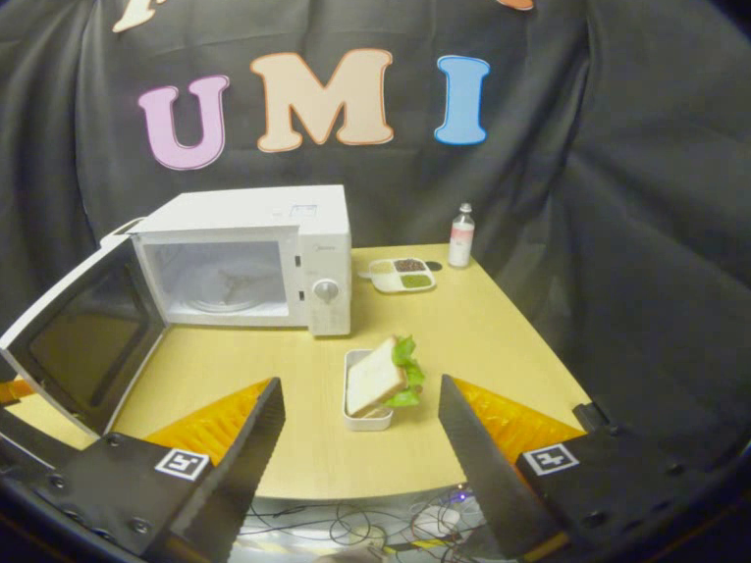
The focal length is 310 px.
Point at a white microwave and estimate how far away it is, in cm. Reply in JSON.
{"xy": [251, 255], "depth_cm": 78.4}
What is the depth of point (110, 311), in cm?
41.2
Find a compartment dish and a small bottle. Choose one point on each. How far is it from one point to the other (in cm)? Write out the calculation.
Compartment dish: pixel (401, 274), depth ≈ 79.6 cm
Small bottle: pixel (460, 238), depth ≈ 80.0 cm
Offset in the image plane ≈ 19.3 cm
Depth offset = 80.0 - 79.6 = 0.4 cm
Total distance = sqrt(offset in the image plane^2 + depth offset^2) = sqrt(19.3^2 + 0.4^2) = 19.3 cm
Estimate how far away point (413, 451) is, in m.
0.346
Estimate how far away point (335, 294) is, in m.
0.531
